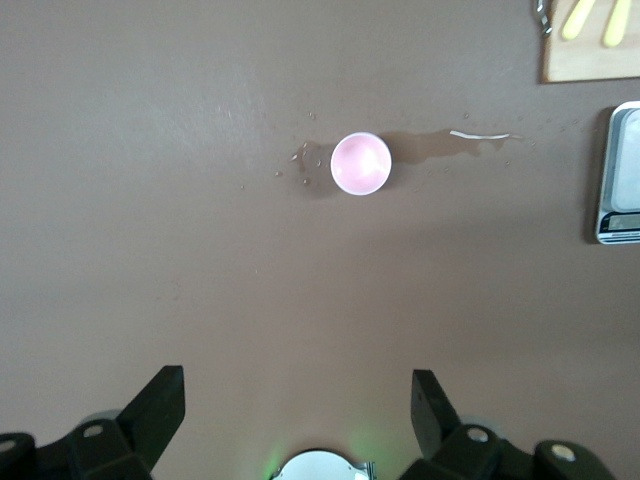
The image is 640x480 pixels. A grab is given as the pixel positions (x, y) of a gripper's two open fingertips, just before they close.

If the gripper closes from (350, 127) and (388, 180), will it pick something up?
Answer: Yes

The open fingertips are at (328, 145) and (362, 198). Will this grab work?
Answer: Yes

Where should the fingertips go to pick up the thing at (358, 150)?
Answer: [[327, 171], [390, 174]]

